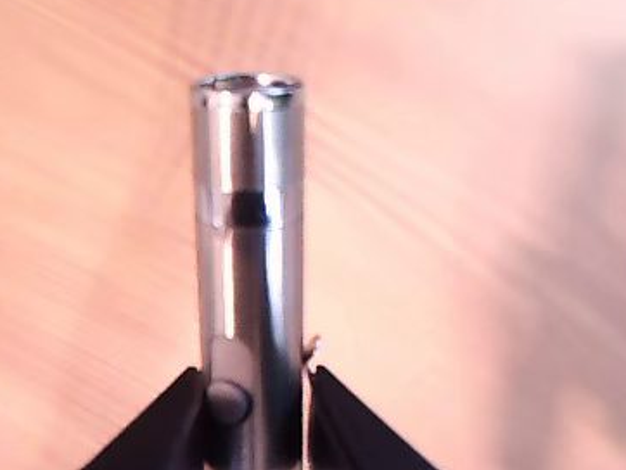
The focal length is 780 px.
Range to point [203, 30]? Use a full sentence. In camera coordinates, point [203, 30] has a depth of 25.0 cm.
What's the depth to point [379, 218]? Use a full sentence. Along the camera's viewing axis, point [379, 218] is 23.6 cm out.
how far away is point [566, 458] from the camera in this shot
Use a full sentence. The range from the camera to point [566, 458] is 22.4 cm.
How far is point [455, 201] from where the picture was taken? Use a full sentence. Seen from the camera, point [455, 201] lies at a depth of 23.0 cm.
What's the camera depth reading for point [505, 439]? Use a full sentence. From the lens, point [505, 439] is about 22.8 cm away.
